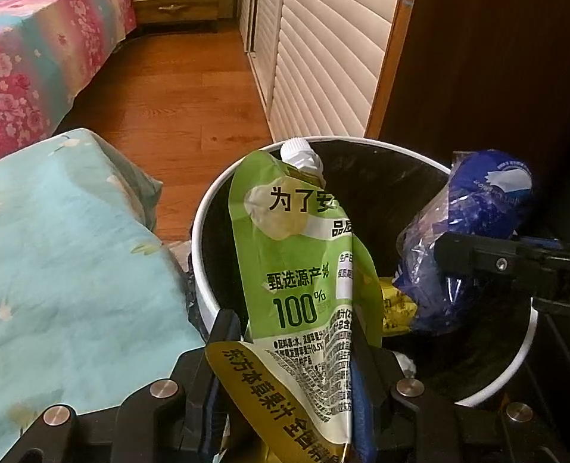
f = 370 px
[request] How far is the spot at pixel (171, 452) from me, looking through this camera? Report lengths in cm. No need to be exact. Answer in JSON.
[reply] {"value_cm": 6}
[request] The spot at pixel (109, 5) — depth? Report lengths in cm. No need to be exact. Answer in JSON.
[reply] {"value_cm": 121}
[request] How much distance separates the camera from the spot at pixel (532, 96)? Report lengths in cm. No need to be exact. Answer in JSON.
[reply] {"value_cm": 34}
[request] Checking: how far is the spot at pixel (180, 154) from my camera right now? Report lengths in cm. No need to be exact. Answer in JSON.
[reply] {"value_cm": 102}
